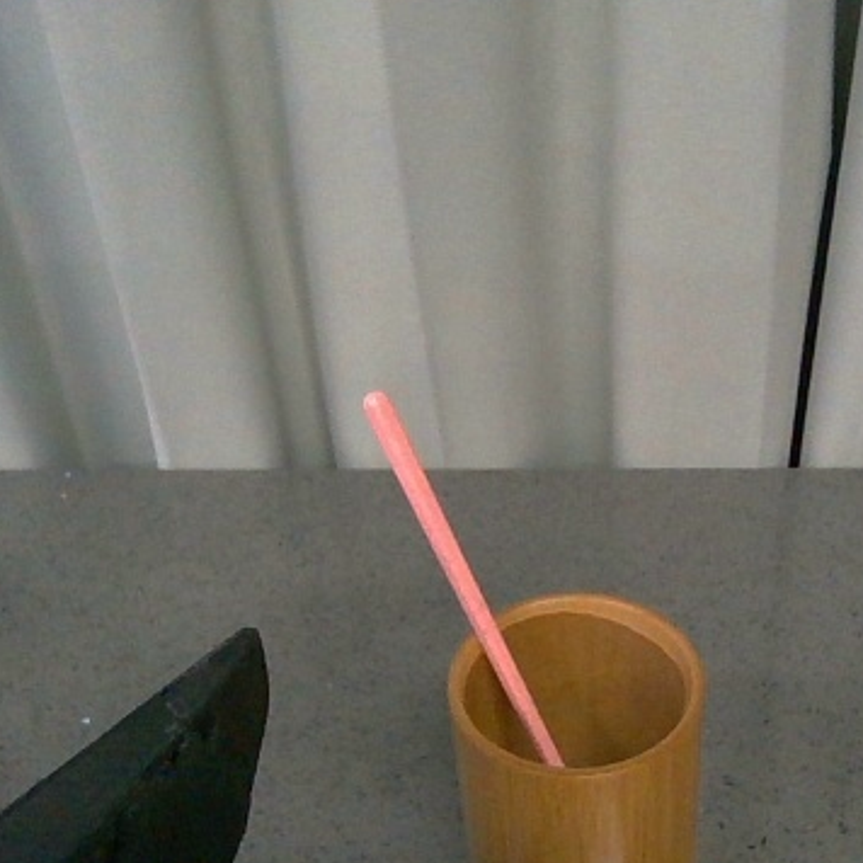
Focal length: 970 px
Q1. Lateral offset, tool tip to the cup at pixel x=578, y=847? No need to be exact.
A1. 5 mm to the left

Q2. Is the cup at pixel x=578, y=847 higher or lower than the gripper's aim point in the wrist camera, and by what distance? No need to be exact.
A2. 182 mm down

